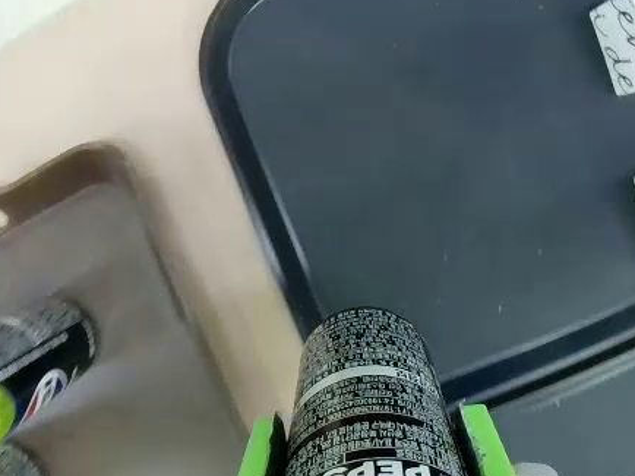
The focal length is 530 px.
What is the distance between the camera and the point at (138, 390)? No need to be exact. 305 mm.
At what distance from the camera does the can at (365, 390) appear? No need to be exact. 130 mm.
Now find how far the can at (365, 390) is from the point at (408, 473). No need to be exact. 34 mm.
Looking at this photo, is the point at (261, 336) or the point at (408, 473) farther from where the picture was taken? The point at (261, 336).
Compute the depth of the point at (514, 365) in camera coordinates. No need to be exact. 287 mm.
